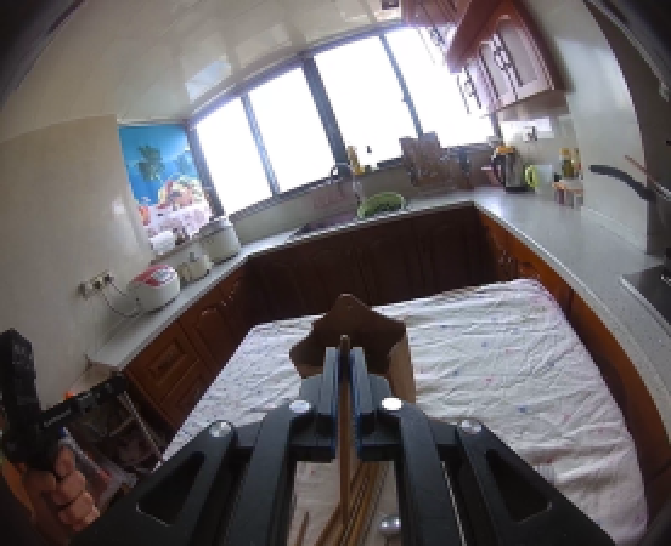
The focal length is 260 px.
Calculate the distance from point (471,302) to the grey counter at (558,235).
1.3ft
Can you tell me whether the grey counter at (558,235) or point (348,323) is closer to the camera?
Point (348,323)
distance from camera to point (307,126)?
6.1ft
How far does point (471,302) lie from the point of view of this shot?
1.7ft
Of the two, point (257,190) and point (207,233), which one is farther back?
Point (257,190)
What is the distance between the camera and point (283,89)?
5.7ft
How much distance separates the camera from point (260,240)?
6.8ft
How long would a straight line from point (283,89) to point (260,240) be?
4.6ft
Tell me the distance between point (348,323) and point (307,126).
6.9ft
